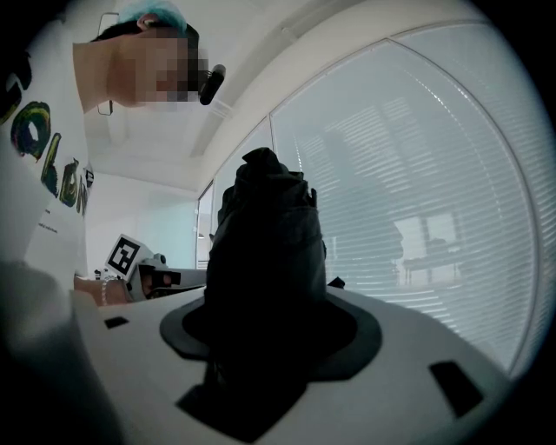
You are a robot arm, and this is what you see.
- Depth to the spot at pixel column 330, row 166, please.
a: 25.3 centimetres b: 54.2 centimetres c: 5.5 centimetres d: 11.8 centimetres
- b
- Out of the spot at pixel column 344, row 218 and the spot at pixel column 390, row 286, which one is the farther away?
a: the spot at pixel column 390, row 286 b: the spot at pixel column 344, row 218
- b
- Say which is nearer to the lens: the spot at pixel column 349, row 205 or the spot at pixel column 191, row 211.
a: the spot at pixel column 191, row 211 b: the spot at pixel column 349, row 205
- b
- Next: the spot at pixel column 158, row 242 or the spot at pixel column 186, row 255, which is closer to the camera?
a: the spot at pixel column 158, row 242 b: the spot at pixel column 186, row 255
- a
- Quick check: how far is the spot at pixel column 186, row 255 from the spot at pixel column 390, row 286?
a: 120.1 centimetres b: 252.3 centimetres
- b
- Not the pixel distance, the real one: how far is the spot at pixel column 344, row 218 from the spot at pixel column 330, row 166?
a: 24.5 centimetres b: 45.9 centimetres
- a
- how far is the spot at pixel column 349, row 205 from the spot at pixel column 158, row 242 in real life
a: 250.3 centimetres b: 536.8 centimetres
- a
